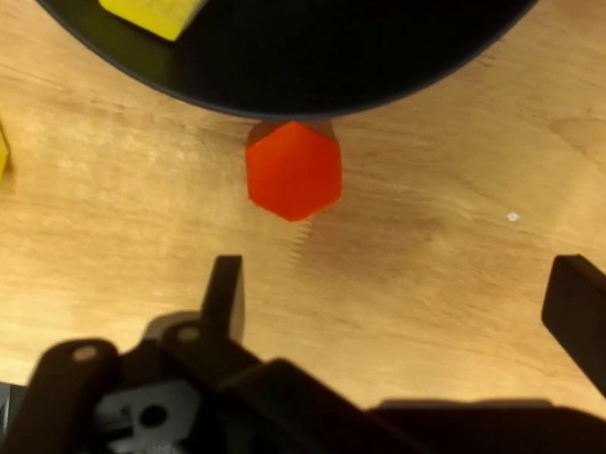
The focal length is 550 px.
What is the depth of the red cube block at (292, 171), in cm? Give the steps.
Physical size ≈ 3.7 cm
Edges: (246, 172), (342, 171)
Apparent size = √((342 − 246)² + (172 − 171)²) = 96 px
Distance from the camera = focal length × physical size / apparent size = 550 × 3.7 / 96 = 21.2 cm
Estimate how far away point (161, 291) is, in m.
0.258
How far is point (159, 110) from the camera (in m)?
0.229
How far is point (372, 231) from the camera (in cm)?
25.1
